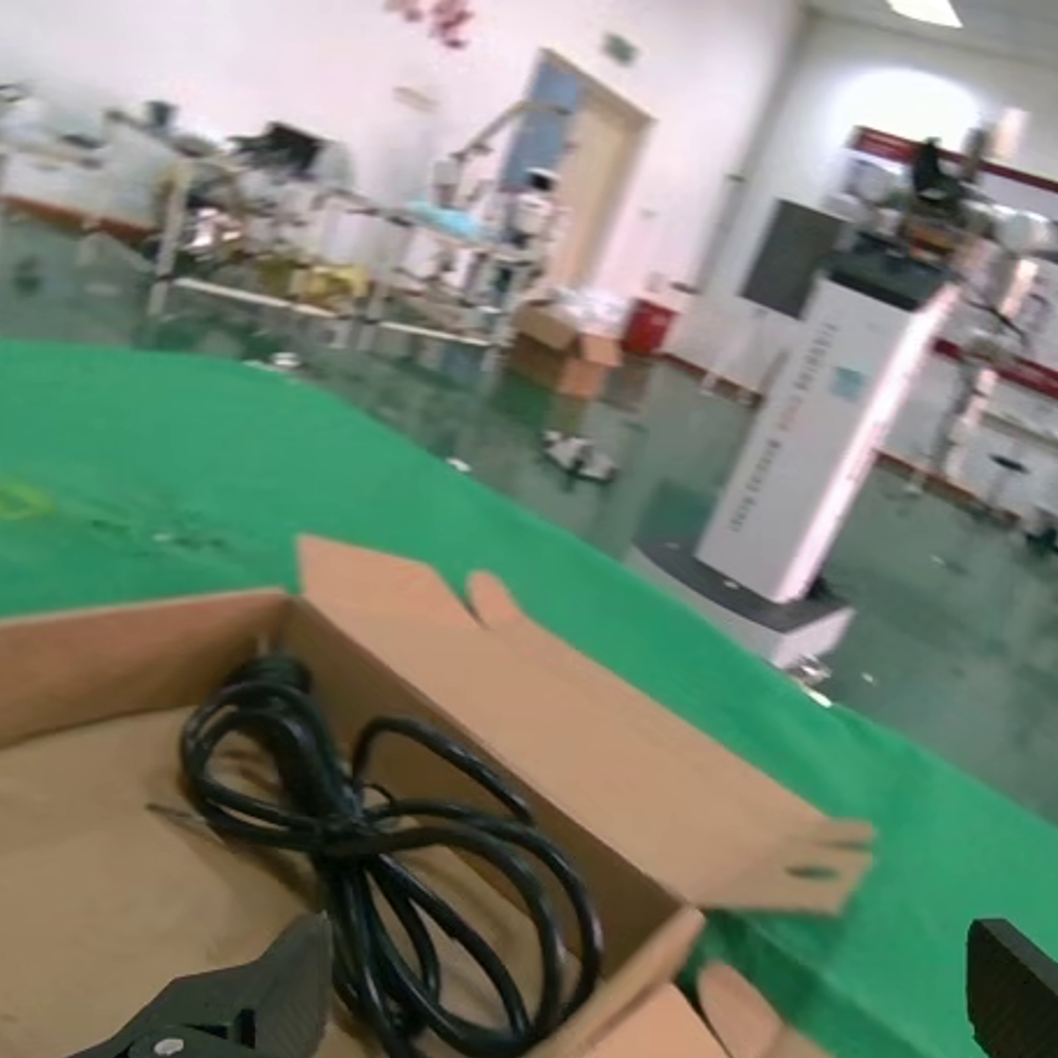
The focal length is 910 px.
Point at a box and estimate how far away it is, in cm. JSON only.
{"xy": [571, 360], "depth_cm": 553.2}
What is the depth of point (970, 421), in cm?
262.6
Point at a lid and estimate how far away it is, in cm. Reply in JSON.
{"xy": [697, 817], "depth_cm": 43.6}
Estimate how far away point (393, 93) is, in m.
5.250
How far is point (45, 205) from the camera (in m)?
4.397
